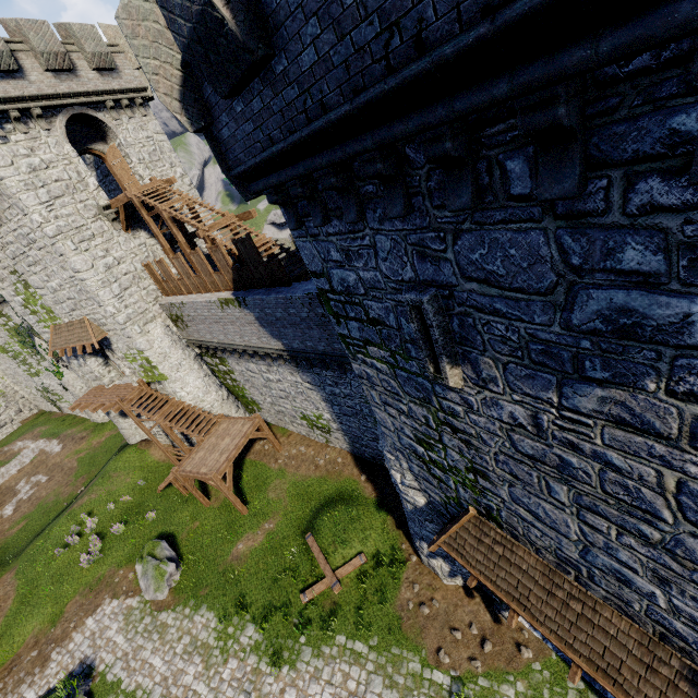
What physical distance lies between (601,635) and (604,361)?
6.08 meters

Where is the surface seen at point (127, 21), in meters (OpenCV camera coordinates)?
(-3.50, -5.17, 5.51)

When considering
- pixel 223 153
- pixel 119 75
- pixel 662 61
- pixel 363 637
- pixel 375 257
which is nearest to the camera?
pixel 662 61

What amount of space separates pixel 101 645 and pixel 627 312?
75.3 feet

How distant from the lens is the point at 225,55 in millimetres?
4164

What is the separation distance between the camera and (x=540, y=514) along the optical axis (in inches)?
252

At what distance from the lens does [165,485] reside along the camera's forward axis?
2175 cm

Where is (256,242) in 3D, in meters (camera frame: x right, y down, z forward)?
(-4.03, -4.65, 15.27)

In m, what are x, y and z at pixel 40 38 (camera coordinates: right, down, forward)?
(-14.00, -14.10, 15.86)

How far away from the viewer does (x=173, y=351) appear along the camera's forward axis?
809 inches

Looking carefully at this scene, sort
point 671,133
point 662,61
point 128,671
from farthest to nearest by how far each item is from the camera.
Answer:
point 128,671, point 671,133, point 662,61

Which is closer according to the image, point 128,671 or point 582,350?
point 582,350

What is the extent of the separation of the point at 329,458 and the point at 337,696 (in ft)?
31.5

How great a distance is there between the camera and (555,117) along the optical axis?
2482mm

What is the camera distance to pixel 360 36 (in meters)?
3.12

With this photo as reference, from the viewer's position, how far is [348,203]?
5.21 metres

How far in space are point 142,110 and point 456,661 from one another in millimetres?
30106

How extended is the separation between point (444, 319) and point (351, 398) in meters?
10.5

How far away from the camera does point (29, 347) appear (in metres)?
31.6

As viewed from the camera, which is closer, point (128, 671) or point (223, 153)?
point (223, 153)

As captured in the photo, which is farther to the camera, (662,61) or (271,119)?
(271,119)

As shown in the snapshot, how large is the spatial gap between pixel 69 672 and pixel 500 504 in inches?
800

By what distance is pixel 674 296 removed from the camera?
2.87 metres
